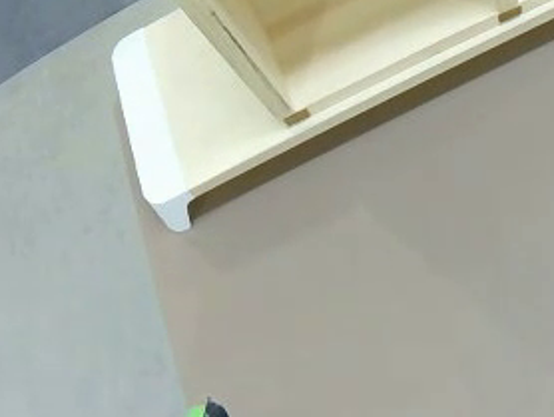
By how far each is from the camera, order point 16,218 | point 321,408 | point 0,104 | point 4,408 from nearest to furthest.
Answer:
1. point 321,408
2. point 4,408
3. point 16,218
4. point 0,104

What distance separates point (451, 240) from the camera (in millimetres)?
565

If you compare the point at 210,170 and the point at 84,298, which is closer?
the point at 210,170

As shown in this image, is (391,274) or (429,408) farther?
(391,274)

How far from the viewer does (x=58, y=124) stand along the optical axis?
6.231 feet

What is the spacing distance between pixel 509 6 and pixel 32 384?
4.863 ft

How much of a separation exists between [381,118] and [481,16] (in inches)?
5.08

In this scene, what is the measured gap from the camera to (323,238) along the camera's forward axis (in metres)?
0.61

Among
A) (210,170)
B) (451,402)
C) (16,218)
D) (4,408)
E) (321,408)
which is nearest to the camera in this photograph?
(451,402)

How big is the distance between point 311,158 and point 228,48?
0.18 metres

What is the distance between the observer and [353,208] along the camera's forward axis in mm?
606

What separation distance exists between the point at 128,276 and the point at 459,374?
1.22 meters

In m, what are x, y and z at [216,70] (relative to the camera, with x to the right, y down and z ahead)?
(-0.056, -0.123, 0.639)

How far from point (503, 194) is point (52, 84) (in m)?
1.66

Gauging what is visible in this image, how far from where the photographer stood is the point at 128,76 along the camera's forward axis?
2.196ft

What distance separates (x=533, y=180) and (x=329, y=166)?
6.92 inches

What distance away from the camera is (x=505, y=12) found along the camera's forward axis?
1.779ft

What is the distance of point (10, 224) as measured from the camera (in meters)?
1.85

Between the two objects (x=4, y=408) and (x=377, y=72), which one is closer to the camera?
(x=377, y=72)

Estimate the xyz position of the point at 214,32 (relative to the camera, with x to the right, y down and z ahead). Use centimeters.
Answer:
(-4.3, -11.6, 46.9)

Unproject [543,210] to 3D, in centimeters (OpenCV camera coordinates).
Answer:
(21.0, 0.2, 54.4)

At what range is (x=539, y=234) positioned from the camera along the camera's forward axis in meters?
0.54

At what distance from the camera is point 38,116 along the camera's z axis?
1943mm
